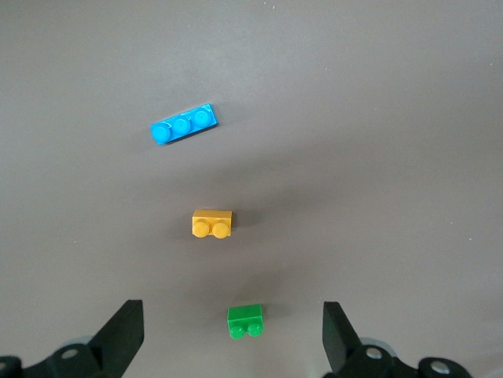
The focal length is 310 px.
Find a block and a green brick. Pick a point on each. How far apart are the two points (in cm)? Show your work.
Block: pixel (191, 122), depth ≈ 44.3 cm
Green brick: pixel (245, 319), depth ≈ 54.1 cm
Difference in the image plane ≈ 33.6 cm
Depth difference = 54.1 - 44.3 = 9.8 cm
Distance = √(difference in the image plane² + depth difference²) = √(33.6² + 9.8²) = 35.0 cm
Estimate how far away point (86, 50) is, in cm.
44.8
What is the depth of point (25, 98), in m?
0.460
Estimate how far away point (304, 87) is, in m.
0.479
